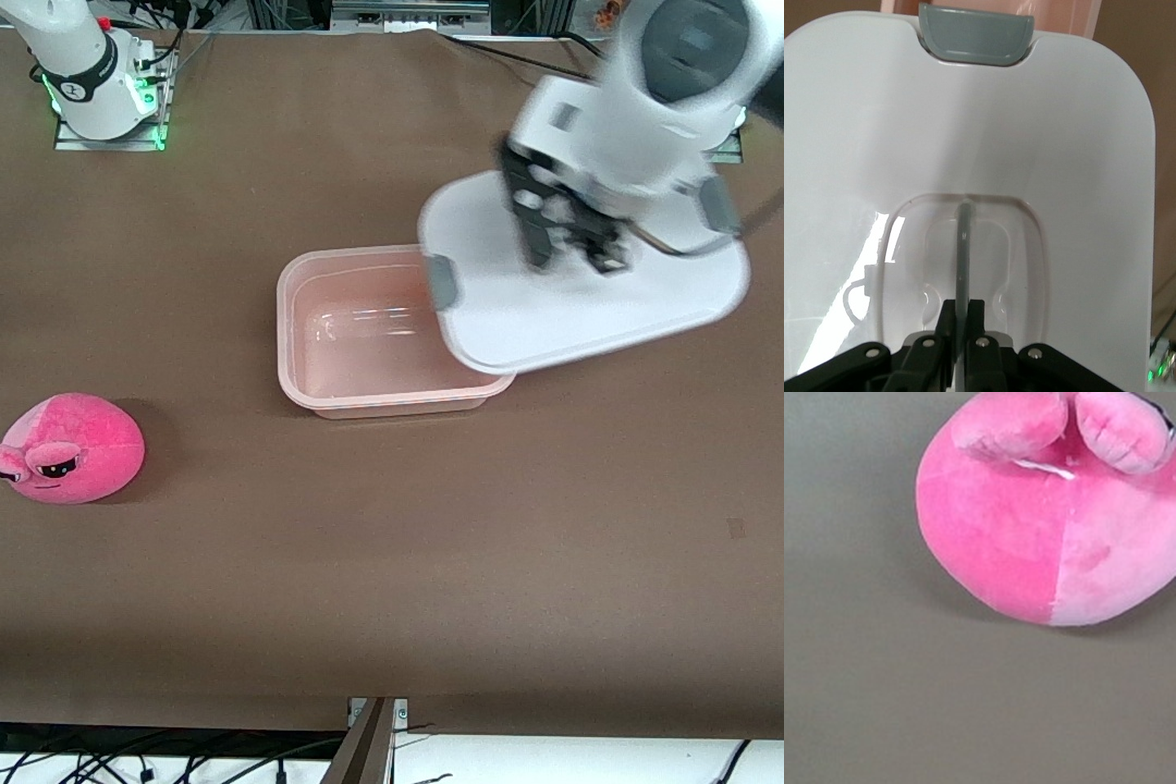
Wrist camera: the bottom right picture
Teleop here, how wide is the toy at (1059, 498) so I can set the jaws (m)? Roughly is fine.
around 0.17 metres
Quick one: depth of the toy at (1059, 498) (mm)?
around 378 millimetres
